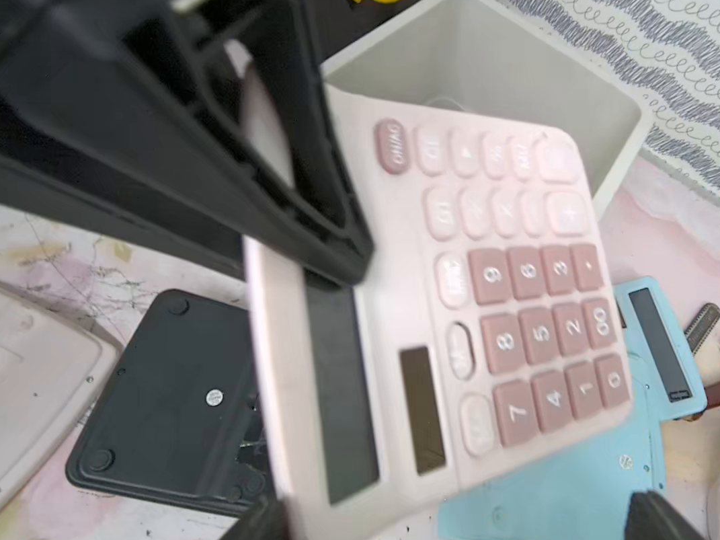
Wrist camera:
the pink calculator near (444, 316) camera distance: 14 cm.
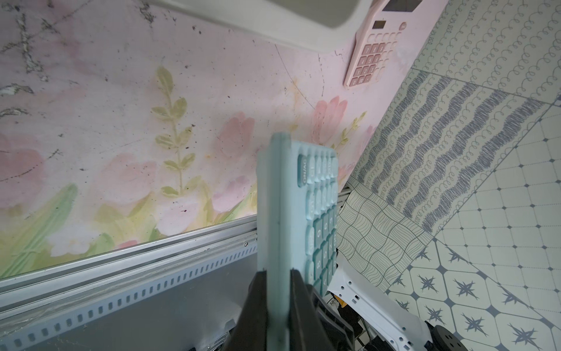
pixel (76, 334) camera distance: 29 cm.
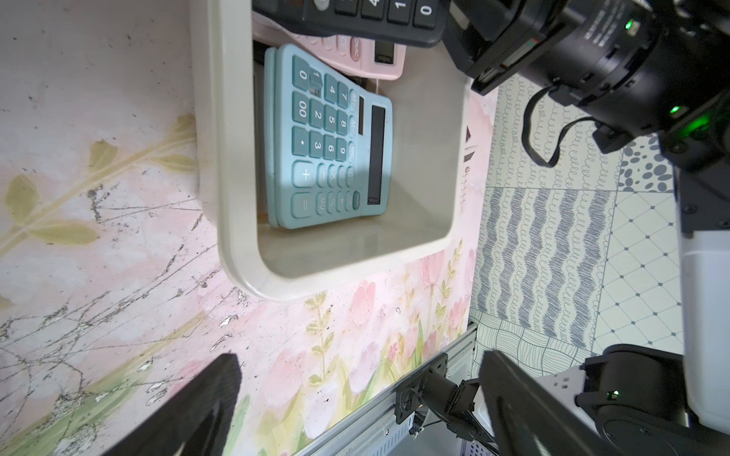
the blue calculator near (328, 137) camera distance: 21 cm.
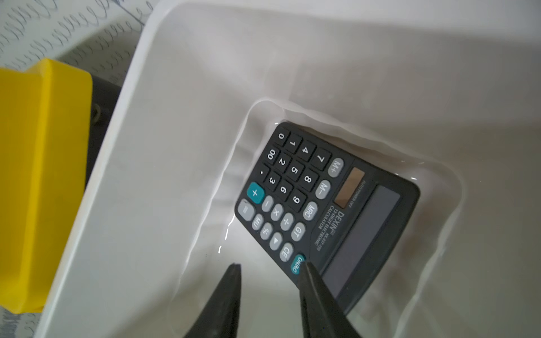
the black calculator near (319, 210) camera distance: 16 cm.
